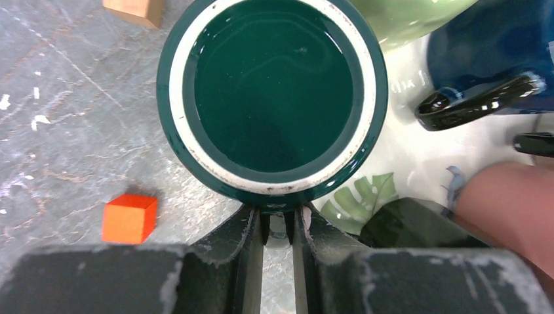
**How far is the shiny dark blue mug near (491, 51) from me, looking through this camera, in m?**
0.153

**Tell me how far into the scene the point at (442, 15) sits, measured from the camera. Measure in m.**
0.122

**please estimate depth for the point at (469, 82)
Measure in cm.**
17.3

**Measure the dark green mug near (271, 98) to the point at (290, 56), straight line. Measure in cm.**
1.6

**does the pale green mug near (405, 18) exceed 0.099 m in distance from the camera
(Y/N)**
Y

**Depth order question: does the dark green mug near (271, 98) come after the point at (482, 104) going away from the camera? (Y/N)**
N

